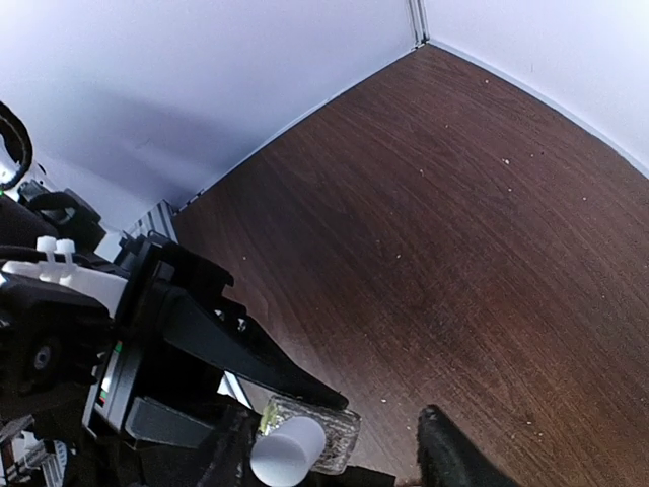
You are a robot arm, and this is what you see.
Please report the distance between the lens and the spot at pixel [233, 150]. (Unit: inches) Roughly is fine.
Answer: 27 inches
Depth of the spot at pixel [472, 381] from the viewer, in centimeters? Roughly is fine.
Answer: 36 centimeters
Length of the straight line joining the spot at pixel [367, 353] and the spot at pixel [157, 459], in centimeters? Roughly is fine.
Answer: 32 centimeters
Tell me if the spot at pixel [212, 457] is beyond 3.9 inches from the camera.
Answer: no
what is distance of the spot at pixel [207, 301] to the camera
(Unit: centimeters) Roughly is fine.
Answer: 17 centimeters
